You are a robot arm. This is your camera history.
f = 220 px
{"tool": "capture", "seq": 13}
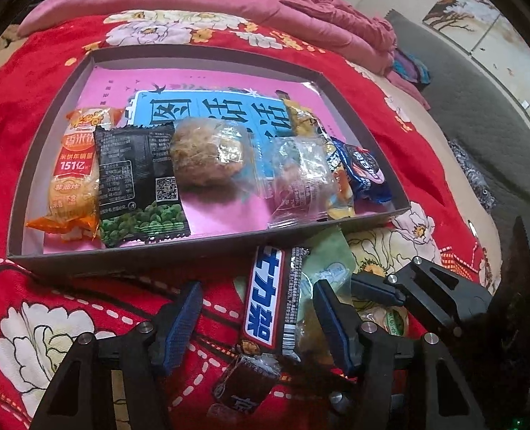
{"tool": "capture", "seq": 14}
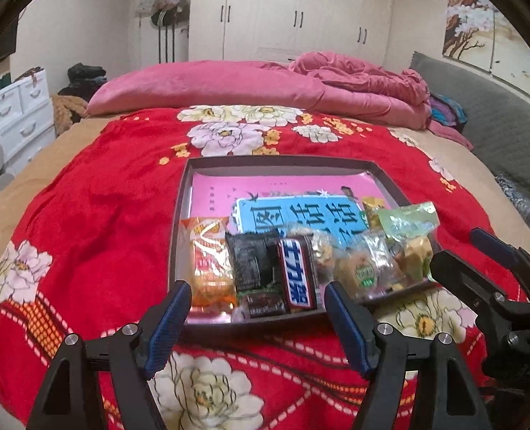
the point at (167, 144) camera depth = 36.4 cm
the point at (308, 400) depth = 12.3 cm
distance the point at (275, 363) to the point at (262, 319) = 4.3 cm
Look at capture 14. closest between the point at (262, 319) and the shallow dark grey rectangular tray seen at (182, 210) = the point at (262, 319)
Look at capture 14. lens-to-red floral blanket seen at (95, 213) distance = 22.0 cm
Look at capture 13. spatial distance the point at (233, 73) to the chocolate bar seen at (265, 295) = 24.6 cm
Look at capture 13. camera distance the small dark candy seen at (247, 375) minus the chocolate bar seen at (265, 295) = -2.6 cm
